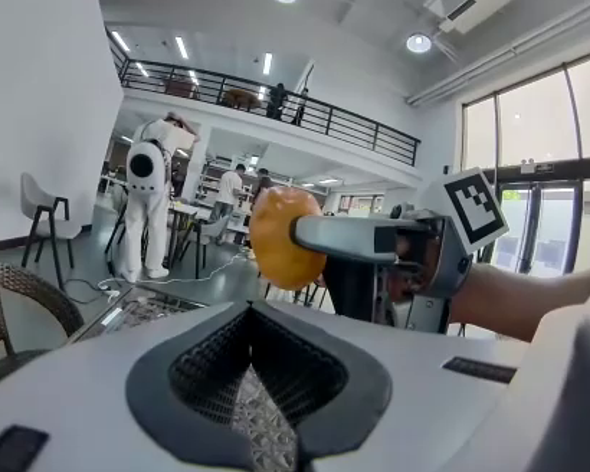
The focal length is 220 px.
8.3 metres: is the point at 206,118 farther than that from the camera? Reply YES or NO. Answer: NO
distance from camera to the point at 196,202? Answer: 4.10 metres
Can you tell if the point at 287,143 is more than 2 metres away from the camera? Reply YES or NO. Answer: YES
Depth of the point at 197,248 minus depth of the point at 58,225? Answer: 1.08 metres
What's the z-distance of the point at 84,284 from the camera? Answer: 1.25 metres
Measure the straight-line distance from the point at 197,248 to the point at 58,225. Answer: 1.33 metres
From the camera's point of view, is the point at 180,288 more than 0.77 metres away? Reply YES or NO. Answer: YES
